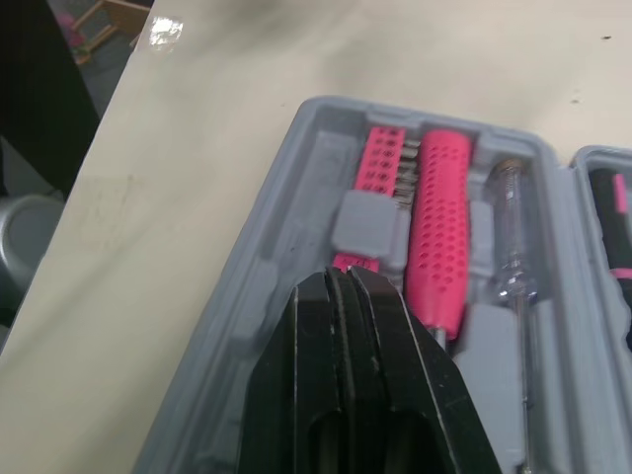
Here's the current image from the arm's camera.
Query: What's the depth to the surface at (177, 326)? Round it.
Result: About 13cm
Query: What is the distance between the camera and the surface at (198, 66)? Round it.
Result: About 23cm
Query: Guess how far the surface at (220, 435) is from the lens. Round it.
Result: About 11cm
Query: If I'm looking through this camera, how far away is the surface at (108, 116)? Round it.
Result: About 20cm
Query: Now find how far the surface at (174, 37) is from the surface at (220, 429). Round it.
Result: About 25cm
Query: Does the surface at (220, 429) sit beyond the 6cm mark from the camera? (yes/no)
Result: Yes
